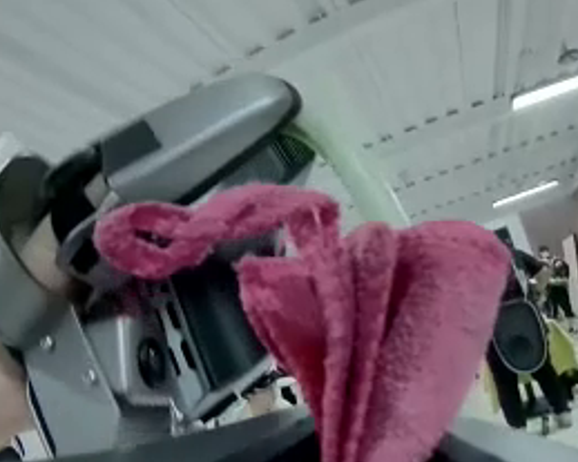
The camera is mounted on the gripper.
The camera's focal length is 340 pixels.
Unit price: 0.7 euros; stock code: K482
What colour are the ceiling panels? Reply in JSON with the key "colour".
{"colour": "white"}
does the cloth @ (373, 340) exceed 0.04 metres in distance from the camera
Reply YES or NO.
YES
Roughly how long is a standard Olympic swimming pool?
50 metres
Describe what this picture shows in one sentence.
A pink cloth with a loop hangs in front of a grey mechanical gripper, with a white ceiling above and people in the background.
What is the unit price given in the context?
The unit price is 0.7 euros.
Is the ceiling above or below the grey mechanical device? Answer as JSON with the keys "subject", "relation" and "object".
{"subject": "ceiling", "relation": "above", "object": "grey mechanical device"}
